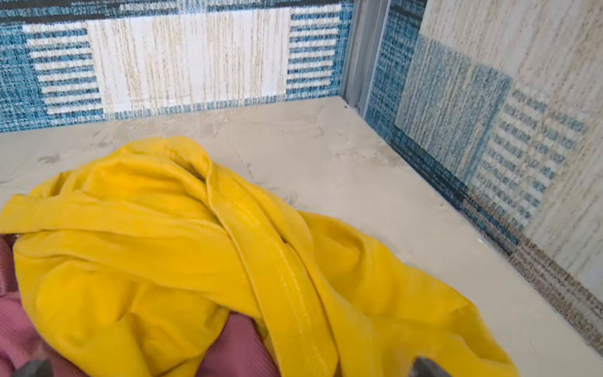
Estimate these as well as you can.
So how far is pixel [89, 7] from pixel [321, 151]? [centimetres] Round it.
31cm
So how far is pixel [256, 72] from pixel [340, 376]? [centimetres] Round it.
41cm
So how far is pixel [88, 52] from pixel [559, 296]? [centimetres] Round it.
53cm
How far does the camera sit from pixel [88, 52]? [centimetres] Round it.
40cm
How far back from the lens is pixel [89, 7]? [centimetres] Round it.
38cm
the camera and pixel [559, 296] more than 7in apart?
yes
